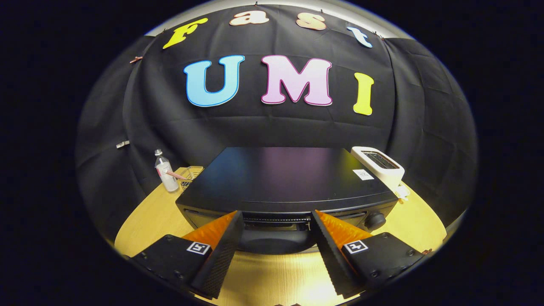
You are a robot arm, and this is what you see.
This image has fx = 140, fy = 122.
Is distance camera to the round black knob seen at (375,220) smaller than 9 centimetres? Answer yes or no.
No
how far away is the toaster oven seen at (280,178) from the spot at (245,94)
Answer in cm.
About 57.9 centimetres
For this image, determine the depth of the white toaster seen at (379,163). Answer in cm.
About 34.1 centimetres
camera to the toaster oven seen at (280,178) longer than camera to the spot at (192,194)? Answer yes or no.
Yes
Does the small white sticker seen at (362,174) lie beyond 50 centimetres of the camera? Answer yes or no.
No
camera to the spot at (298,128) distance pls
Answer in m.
About 0.703 metres
